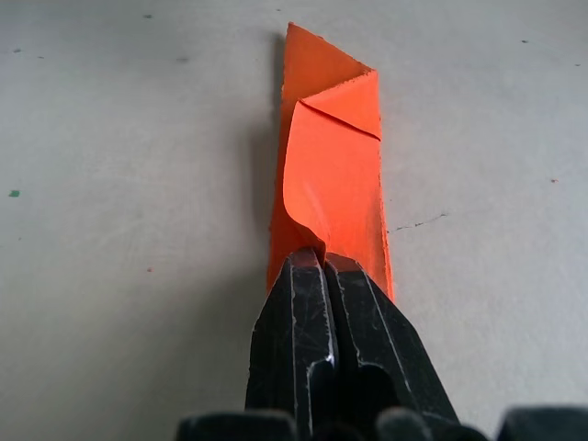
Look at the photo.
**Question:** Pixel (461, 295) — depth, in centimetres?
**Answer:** 10.8 cm.

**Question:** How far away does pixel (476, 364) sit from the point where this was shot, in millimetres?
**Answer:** 97 mm.

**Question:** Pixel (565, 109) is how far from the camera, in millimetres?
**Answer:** 164 mm.

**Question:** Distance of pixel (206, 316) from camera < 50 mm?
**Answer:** No.

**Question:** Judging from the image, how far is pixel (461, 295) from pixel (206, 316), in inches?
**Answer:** 2.9 in.

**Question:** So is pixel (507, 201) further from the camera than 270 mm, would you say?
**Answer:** No.

